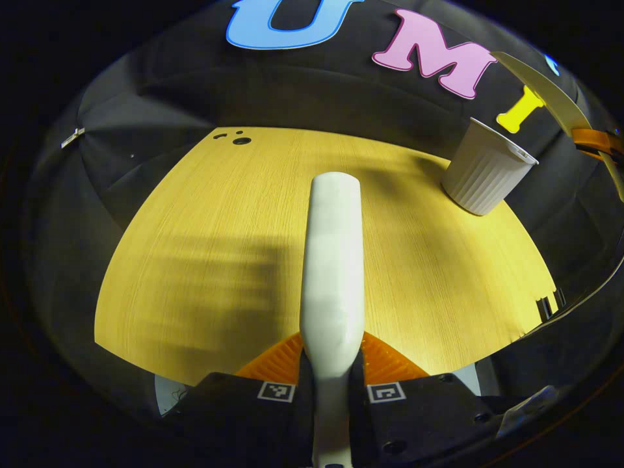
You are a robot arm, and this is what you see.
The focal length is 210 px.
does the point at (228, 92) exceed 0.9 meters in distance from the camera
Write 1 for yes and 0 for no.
0
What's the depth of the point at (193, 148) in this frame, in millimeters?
494 millimeters
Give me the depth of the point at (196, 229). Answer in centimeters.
31.1 centimeters
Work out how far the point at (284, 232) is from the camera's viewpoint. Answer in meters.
0.326 meters
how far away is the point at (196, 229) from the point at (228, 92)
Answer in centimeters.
50.6 centimeters
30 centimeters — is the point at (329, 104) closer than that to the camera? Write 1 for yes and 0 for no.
0
